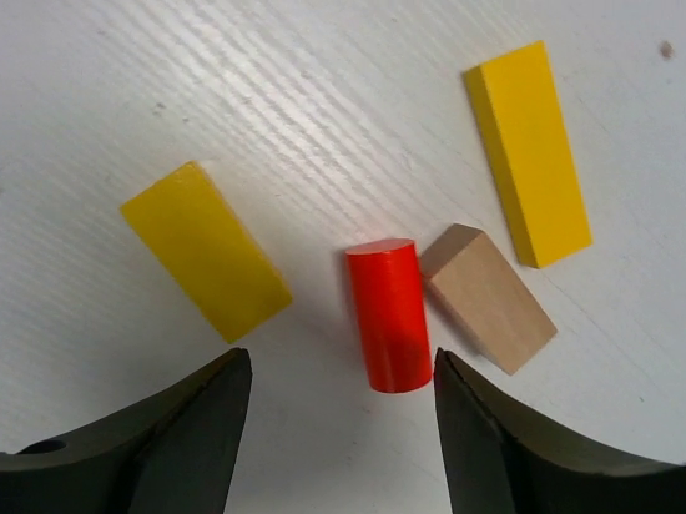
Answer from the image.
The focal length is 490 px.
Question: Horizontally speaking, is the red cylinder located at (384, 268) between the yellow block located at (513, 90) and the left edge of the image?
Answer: yes

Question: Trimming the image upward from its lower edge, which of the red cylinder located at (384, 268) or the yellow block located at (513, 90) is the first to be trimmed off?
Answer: the red cylinder

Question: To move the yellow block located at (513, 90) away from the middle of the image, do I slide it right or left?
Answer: right

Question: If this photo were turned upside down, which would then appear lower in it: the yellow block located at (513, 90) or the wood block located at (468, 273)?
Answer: the yellow block

